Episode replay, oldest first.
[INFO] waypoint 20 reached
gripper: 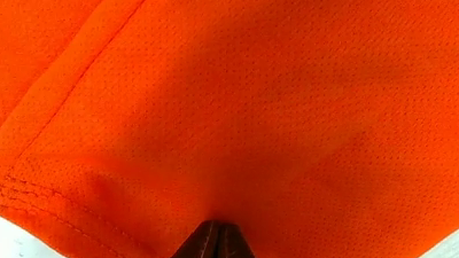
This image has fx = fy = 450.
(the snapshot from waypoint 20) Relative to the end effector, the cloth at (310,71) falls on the right.
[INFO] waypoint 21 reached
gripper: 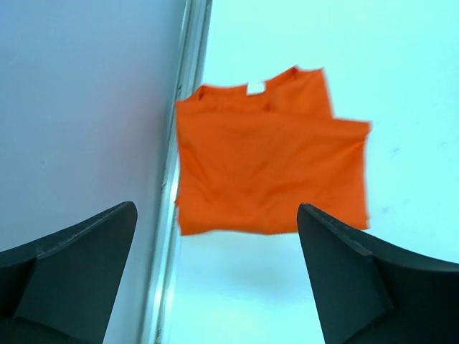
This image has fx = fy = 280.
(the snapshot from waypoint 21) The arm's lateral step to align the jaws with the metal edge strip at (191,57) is 54 mm left.
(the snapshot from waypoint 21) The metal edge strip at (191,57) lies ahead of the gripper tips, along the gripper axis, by 354 mm.
